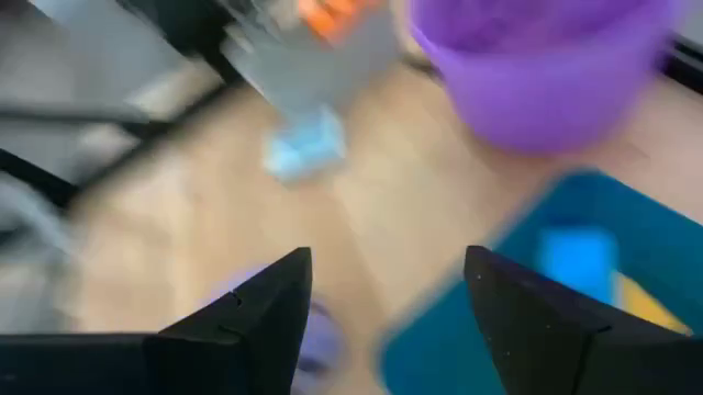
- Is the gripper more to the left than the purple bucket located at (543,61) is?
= yep
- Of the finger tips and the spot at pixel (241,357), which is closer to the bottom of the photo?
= the spot at pixel (241,357)
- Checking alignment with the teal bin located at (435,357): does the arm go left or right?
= right
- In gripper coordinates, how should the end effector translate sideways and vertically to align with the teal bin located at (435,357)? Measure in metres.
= right 0.05, then down 0.14
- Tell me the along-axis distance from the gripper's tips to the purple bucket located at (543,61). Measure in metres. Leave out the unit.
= 0.12
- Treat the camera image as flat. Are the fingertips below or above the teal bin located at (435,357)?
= above
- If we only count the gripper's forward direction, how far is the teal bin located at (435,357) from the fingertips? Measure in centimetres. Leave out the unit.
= 10
